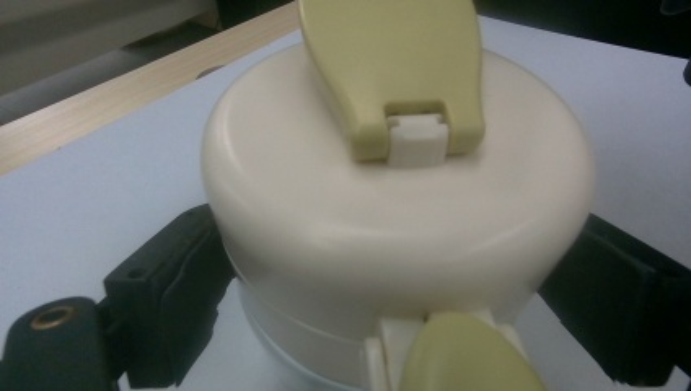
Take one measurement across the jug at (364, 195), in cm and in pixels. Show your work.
True size ~ 6.5 cm
Opposite edges: (209, 195), (590, 195)
Size in the image = 590 - 209 = 381 px
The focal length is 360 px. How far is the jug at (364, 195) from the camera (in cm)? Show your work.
Depth = focal length * true size / size in the image = 360 * 6.5 / 381 = 6.1 cm
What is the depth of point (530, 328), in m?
0.16
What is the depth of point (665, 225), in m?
0.20
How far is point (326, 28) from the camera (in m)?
0.06
